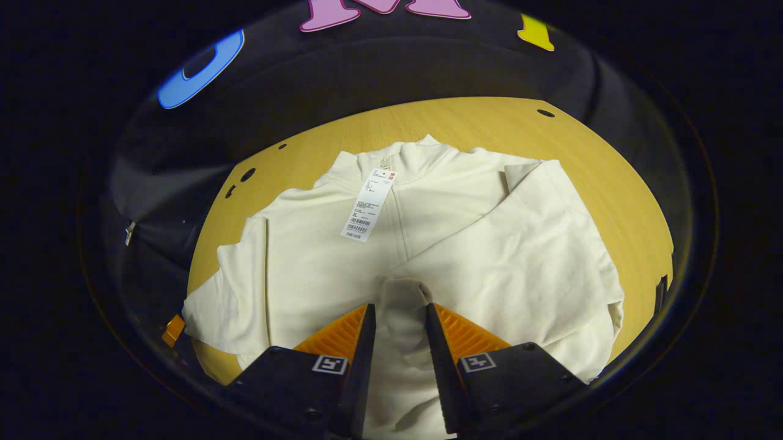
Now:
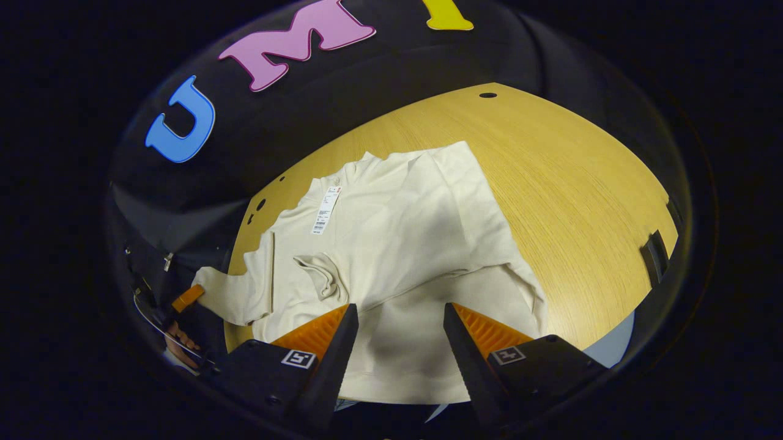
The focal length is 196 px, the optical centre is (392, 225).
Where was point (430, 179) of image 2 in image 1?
[553, 200]
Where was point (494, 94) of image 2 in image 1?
[550, 113]
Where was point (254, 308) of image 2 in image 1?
[240, 343]
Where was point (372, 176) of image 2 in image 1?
[449, 170]
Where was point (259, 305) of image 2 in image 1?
[247, 338]
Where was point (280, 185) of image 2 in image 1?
[279, 154]
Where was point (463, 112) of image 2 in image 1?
[528, 124]
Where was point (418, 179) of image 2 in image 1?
[537, 196]
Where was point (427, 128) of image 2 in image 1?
[496, 128]
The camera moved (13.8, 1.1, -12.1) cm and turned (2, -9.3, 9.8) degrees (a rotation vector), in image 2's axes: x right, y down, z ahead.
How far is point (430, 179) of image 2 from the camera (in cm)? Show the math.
In image 1: (553, 200)
Lens distortion: too large to triangulate
Depth by eye ~ 25.9 cm
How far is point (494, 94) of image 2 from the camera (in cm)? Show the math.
In image 1: (550, 113)
Lens distortion: too large to triangulate
Depth by eye ~ 40.4 cm
